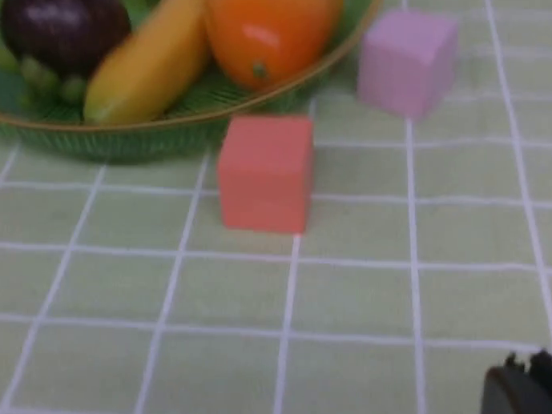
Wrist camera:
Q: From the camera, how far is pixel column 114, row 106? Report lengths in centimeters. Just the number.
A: 32.7
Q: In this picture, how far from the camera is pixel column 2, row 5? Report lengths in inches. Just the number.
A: 13.5
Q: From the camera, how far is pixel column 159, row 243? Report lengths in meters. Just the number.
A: 0.302
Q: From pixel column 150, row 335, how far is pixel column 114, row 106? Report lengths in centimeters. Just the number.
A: 11.5
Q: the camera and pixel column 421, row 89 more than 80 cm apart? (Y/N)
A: N
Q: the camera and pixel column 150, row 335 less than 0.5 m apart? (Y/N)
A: Y
